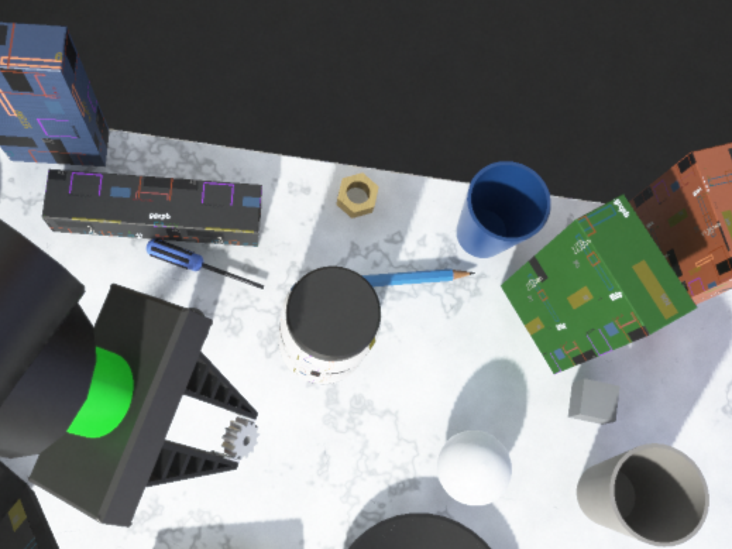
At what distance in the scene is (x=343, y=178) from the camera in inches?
29.68

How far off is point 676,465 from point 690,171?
0.212 m

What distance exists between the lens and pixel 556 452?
2.412 feet

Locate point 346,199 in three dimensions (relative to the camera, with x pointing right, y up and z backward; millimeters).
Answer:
(-17, 63, -749)

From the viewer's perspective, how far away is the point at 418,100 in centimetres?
158.9

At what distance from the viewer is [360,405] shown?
725 millimetres

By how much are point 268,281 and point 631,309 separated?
300mm

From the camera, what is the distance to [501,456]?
0.677m

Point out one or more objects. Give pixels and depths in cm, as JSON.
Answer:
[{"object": "jar", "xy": [329, 325], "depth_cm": 61.4}, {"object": "cube", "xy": [594, 401], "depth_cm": 71.9}, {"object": "ball", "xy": [474, 467], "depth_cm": 66.8}]

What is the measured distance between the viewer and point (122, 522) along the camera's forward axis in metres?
0.419

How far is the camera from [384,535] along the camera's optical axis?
0.687 m

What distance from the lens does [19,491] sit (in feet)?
2.184

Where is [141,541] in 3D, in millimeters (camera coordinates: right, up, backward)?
(-175, -208, -679)
